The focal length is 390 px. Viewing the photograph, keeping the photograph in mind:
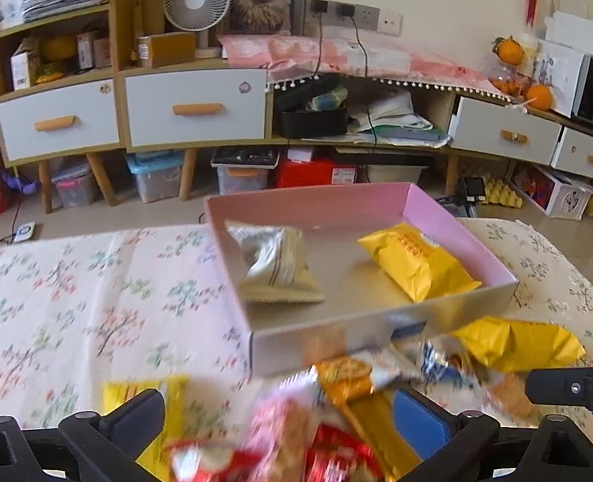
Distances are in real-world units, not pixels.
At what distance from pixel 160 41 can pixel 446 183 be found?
3.417 feet

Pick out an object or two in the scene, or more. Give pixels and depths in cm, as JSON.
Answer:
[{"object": "beige snack packet", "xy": [277, 266], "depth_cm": 30.6}, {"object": "pink box", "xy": [456, 232], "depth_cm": 39.7}, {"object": "desk", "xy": [46, 315], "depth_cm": 29.6}, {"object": "yellow snack packet", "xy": [419, 261], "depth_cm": 32.5}]

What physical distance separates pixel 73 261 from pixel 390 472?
35.7 cm

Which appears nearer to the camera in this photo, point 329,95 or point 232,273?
point 232,273

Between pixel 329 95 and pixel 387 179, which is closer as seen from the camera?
pixel 329 95

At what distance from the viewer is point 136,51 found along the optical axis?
88.0cm

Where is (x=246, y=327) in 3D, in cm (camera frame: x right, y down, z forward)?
(-3.2, 5.5, 24.2)

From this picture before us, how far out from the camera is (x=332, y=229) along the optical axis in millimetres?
435

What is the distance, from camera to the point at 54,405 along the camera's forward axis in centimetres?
22.4

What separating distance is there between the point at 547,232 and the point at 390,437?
1328mm

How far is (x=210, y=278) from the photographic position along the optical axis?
1.163 feet

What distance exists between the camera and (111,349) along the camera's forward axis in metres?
0.274

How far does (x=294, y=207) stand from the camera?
42.4 cm

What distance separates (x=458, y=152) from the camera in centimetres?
113.2

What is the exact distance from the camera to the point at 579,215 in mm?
1335

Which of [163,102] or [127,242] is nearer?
[127,242]

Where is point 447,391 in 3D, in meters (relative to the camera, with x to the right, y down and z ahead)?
(0.116, 0.110, 0.261)

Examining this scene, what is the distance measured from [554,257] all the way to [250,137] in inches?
31.73
